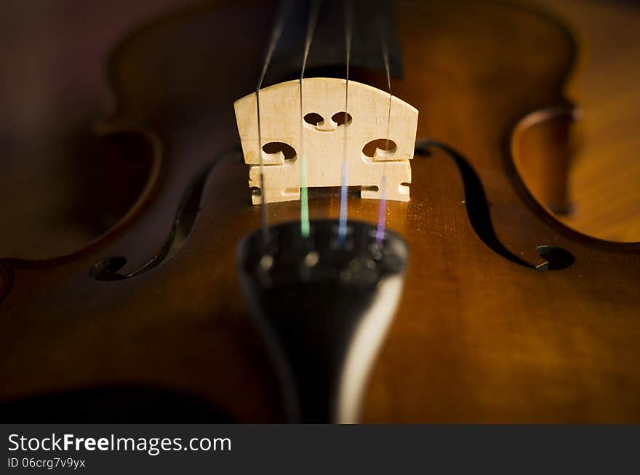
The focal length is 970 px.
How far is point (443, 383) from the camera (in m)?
0.204
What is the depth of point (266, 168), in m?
0.253
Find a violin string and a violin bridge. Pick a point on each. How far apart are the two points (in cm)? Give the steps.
Violin string: at (384, 180), depth ≈ 25.6 cm
Violin bridge: at (327, 139), depth ≈ 25.2 cm
Gap in the image plane ≈ 1.8 cm
Depth gap = 25.6 - 25.2 = 0.4 cm
Total distance = √(gap in the image plane² + depth gap²) = √(1.8² + 0.4²) = 1.8 cm
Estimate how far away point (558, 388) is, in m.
0.207
